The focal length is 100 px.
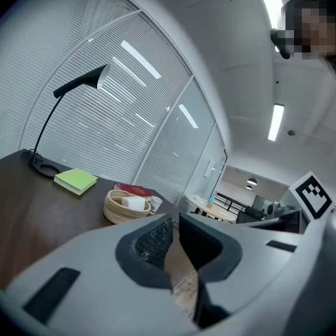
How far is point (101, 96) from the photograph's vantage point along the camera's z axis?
58.9 centimetres

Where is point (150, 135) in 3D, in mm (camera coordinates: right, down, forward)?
(-183, -337, 996)

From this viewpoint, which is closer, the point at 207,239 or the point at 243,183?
the point at 207,239

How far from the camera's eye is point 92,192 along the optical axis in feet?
1.492

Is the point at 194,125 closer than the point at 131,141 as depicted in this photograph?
No

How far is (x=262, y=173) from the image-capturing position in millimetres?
2523

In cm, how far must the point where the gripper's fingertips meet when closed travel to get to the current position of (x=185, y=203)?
206.7

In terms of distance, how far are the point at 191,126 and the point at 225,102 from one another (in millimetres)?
1523

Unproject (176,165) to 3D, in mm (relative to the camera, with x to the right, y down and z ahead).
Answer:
(128, -34, 1433)

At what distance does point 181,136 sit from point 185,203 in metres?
1.427

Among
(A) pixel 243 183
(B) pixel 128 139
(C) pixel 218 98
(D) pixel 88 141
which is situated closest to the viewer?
(D) pixel 88 141

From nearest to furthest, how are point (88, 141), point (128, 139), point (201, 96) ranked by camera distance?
point (88, 141) → point (128, 139) → point (201, 96)

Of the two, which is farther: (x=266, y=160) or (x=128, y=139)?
(x=266, y=160)

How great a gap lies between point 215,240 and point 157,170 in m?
1.167

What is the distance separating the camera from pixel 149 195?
2.355 ft

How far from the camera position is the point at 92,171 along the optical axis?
728mm

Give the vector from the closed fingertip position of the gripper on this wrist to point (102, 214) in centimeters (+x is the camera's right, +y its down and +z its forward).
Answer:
(-28.6, 13.9, 24.0)

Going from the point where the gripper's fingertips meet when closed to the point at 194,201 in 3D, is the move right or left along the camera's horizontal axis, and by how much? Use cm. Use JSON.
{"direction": "right", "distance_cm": 37.0}

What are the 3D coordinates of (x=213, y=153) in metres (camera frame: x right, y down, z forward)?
(1.068, -0.338, 2.204)

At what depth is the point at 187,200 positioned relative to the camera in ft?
6.694

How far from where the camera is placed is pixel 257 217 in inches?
47.29

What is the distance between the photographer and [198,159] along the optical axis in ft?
5.949

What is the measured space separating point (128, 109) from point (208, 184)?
2662 mm

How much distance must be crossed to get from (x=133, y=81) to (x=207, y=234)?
1.073 meters

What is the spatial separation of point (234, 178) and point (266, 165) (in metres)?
2.021

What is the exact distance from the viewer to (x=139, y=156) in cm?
99.1

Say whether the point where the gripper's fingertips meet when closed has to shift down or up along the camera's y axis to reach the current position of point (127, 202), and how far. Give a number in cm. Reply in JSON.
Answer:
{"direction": "down", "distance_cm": 9.5}
